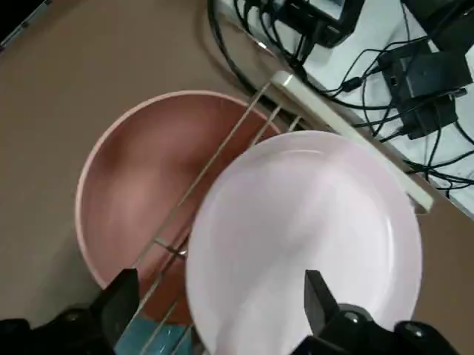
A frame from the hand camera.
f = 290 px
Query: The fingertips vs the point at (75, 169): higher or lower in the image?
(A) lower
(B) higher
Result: (A) lower
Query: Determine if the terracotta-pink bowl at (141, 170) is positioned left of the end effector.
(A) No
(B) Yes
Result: (B) Yes
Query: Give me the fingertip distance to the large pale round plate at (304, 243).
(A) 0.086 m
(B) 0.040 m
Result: (A) 0.086 m
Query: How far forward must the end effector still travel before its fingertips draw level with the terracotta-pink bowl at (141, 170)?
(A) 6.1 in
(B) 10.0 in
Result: (A) 6.1 in
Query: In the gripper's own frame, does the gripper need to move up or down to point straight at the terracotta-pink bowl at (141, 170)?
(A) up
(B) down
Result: (A) up
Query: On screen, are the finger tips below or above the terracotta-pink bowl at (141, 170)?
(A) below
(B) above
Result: (A) below
